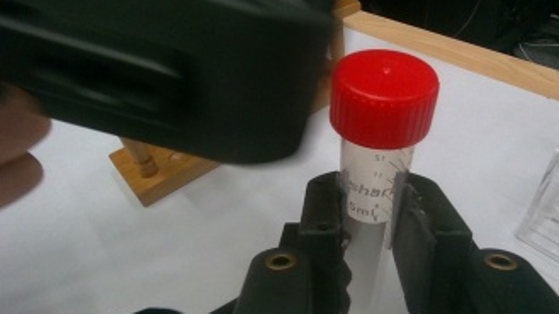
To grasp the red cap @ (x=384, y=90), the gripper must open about 0.016 m.
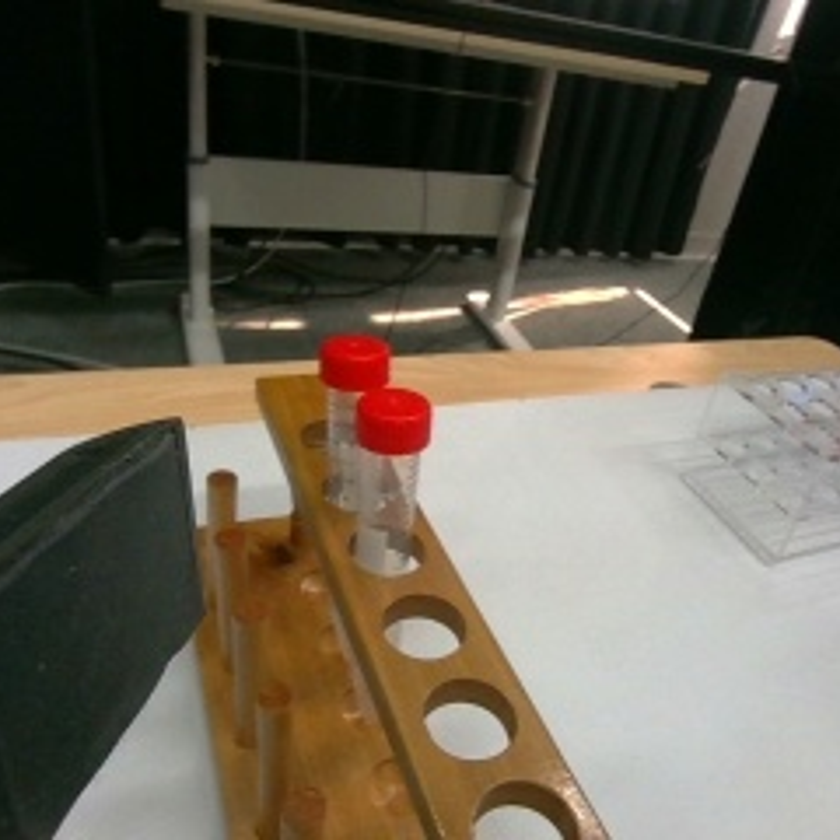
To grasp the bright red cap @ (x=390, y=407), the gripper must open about 0.019 m.
